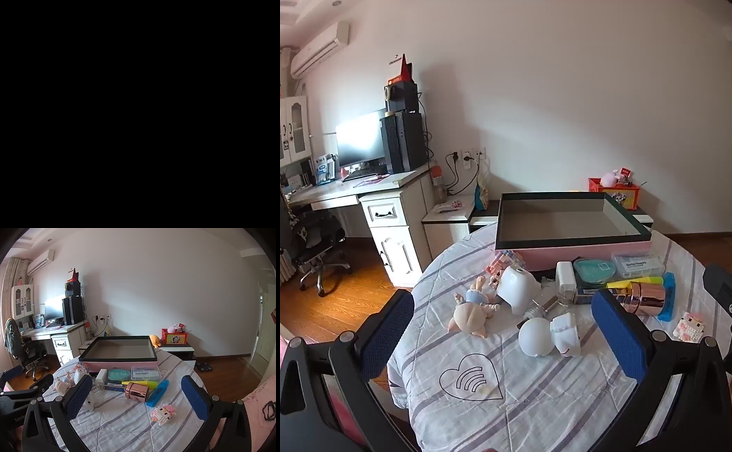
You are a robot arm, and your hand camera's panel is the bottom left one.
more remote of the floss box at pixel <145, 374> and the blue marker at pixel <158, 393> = floss box
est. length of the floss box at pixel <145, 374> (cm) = 8.5
